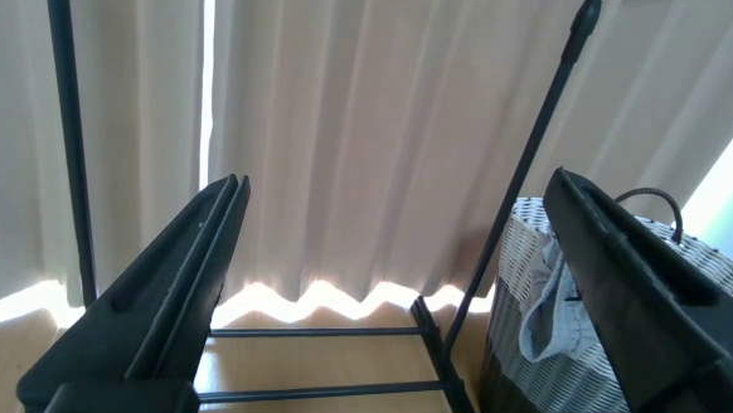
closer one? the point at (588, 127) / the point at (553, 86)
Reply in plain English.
From the camera's viewpoint, the closer of the point at (588, 127) and the point at (553, 86) is the point at (553, 86).
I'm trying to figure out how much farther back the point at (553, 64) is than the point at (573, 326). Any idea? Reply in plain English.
How much farther the point at (553, 64) is than the point at (573, 326) from the camera: 272 mm.
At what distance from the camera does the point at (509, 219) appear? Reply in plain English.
In camera coordinates, the point at (509, 219) has a depth of 821 mm.
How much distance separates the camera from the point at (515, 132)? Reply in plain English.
The point at (515, 132) sits 967 mm from the camera.
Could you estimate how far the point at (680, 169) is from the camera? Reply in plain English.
The point at (680, 169) lies at roughly 1184 mm from the camera.
